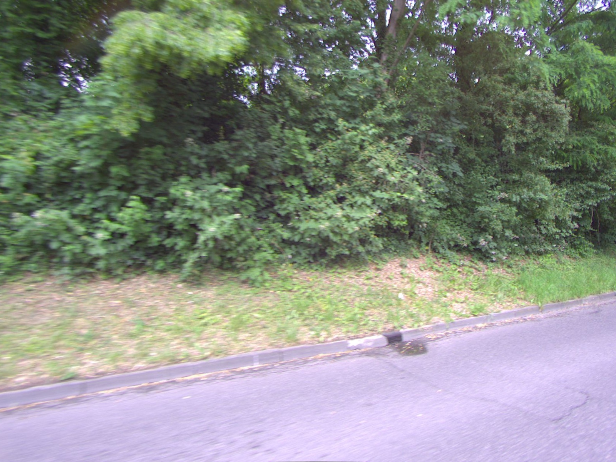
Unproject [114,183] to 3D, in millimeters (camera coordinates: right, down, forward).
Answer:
(-2598, -613, 5195)

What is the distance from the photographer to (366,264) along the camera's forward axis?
25.9 ft

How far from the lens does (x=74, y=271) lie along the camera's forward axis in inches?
204

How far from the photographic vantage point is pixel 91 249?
518 cm

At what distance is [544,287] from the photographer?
836 cm

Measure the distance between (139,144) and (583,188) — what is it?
44.4 feet

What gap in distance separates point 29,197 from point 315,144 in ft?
16.5

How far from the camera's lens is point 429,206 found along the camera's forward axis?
8685 mm

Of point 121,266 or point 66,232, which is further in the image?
point 121,266

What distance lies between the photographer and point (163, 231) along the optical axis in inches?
233

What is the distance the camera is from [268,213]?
7.04 metres

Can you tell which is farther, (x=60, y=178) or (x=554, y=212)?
(x=554, y=212)

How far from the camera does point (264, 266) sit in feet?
21.8

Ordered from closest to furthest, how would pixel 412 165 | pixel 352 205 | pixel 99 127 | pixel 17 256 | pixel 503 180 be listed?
pixel 99 127, pixel 17 256, pixel 352 205, pixel 412 165, pixel 503 180

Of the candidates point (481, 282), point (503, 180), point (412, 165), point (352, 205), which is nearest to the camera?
point (352, 205)

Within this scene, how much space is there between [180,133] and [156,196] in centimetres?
102

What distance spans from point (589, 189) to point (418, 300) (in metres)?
9.59

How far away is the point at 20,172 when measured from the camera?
462 cm

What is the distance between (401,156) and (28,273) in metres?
6.78

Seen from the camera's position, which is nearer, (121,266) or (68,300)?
(68,300)

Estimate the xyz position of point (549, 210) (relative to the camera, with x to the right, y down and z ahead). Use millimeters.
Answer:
(6583, -548, 10135)

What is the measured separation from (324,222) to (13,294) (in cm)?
448

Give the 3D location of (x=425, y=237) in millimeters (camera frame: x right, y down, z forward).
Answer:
(3015, 154, 9631)
